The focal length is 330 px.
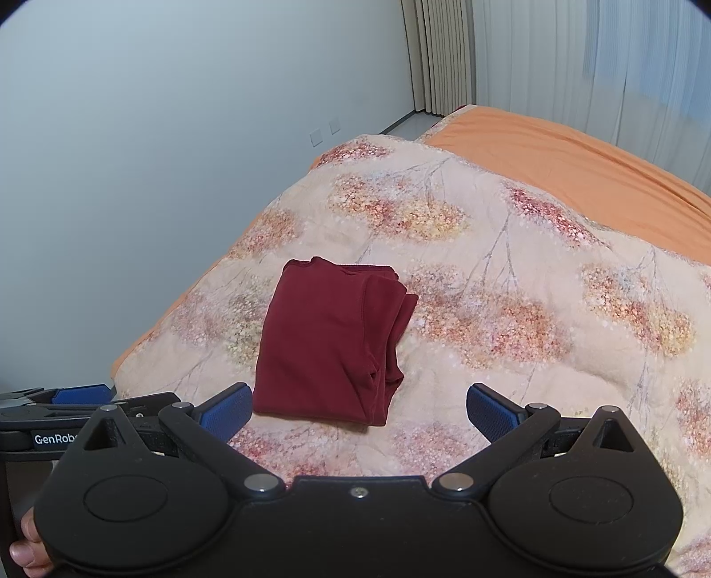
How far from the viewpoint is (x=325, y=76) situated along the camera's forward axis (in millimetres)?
1552

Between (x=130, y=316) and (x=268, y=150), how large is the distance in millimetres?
1042

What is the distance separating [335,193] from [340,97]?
1434 mm

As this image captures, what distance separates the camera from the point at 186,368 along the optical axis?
1.687 feet

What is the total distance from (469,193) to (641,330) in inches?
17.23

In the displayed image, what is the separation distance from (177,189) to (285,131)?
65.7cm

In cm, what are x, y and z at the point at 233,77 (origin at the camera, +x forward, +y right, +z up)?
(115.4, -56.4, 99.8)

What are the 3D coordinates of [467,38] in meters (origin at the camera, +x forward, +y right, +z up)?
(1.676, 0.743, 1.826)

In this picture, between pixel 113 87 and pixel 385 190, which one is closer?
pixel 385 190

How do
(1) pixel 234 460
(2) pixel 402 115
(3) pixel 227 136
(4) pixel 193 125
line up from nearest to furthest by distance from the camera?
1. (1) pixel 234 460
2. (4) pixel 193 125
3. (3) pixel 227 136
4. (2) pixel 402 115

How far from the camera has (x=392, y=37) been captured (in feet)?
5.858

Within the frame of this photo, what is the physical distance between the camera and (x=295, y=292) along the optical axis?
1.724ft

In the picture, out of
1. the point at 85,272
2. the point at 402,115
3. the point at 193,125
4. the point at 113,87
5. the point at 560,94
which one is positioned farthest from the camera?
the point at 402,115

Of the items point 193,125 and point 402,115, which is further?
point 402,115

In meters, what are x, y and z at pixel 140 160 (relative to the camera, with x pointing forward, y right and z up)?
(1.005, -0.860, 0.550)

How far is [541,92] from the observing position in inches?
67.09

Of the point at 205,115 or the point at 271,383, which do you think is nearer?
the point at 271,383

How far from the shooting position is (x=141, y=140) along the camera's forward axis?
97.0 centimetres

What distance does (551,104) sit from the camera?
172.0cm

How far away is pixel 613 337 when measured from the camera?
0.434 metres

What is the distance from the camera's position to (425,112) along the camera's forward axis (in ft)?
7.649

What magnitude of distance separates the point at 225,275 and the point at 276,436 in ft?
1.181

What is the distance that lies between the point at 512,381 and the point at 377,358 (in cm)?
20.6
